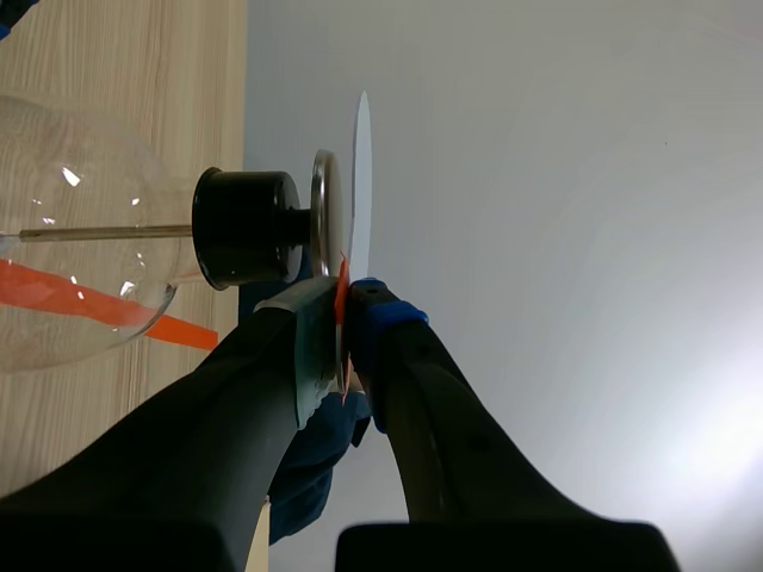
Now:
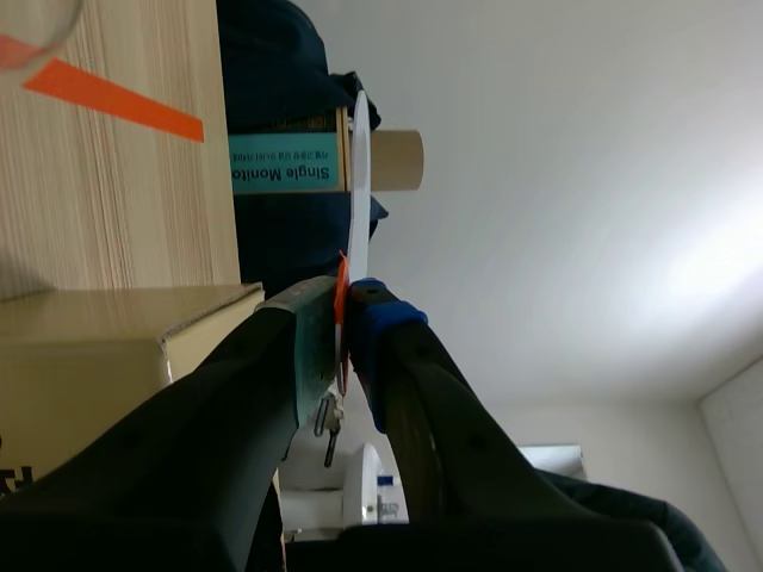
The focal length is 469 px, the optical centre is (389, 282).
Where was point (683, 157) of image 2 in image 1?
[656, 346]
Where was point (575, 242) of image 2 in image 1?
[568, 430]
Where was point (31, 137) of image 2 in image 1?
[86, 363]
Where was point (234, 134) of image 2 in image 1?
hidden
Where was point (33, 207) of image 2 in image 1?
[74, 424]
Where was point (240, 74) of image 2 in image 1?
[252, 290]
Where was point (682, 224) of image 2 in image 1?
[670, 409]
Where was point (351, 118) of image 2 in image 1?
hidden
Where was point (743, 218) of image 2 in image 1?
[727, 402]
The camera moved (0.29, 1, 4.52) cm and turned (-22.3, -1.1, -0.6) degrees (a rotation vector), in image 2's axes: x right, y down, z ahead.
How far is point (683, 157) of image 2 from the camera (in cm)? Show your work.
Match in image 1: (656, 346)
Lens distortion: small
Without the rotation = (656, 346) rotated by (22.3, 1.1, 0.6) degrees = (675, 163)
Parallax in x = 675 − 683 = -8 px, too small to triangulate
Depth ≈ 113.9 cm
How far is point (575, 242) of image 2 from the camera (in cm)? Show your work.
Match in image 1: (568, 430)
Lens distortion: small
Without the rotation = (568, 430) rotated by (22.3, 1.1, 0.6) degrees = (570, 245)
Parallax in x = 570 − 575 = -5 px, too small to triangulate
Depth ≈ 140.8 cm
